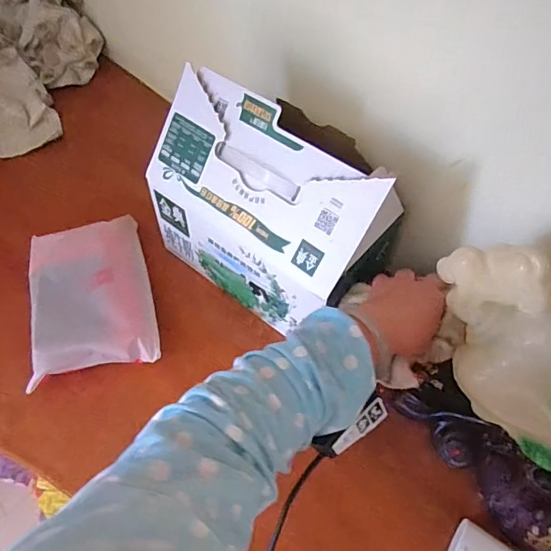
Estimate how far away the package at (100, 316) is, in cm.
60.7
